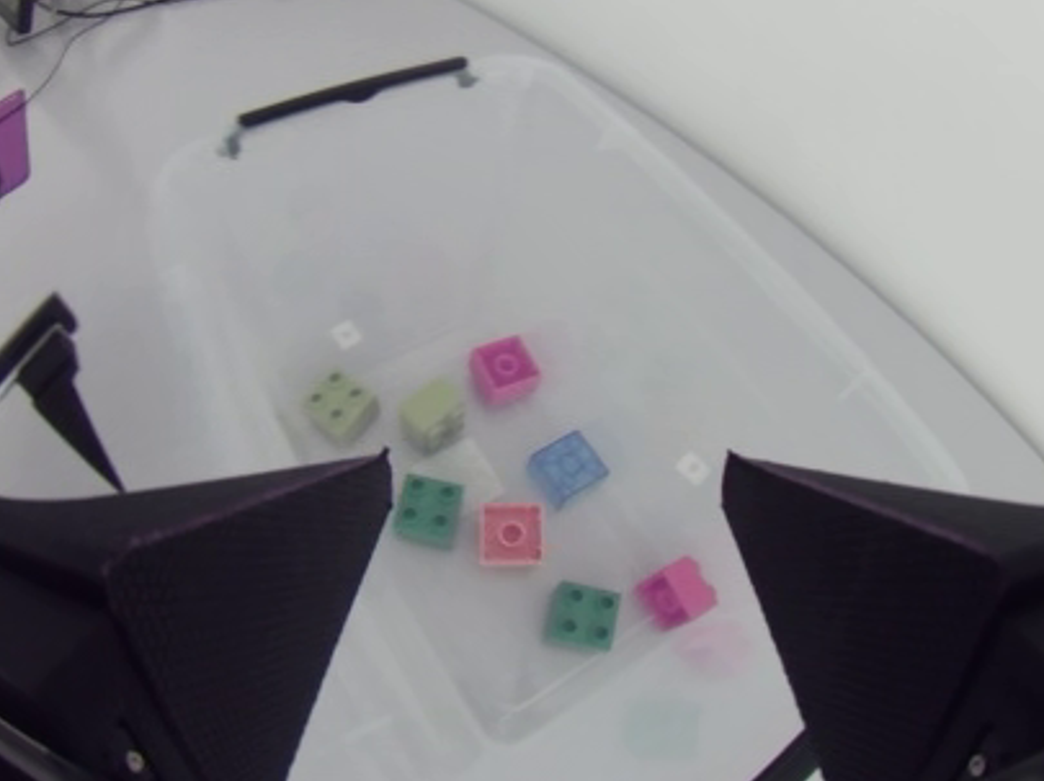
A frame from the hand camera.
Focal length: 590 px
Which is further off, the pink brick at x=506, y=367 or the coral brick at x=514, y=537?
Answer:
pink brick
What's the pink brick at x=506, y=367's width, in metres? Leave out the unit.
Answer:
0.038
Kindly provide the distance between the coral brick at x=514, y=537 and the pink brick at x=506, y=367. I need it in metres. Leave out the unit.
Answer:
0.103
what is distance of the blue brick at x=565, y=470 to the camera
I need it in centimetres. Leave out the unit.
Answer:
30.7
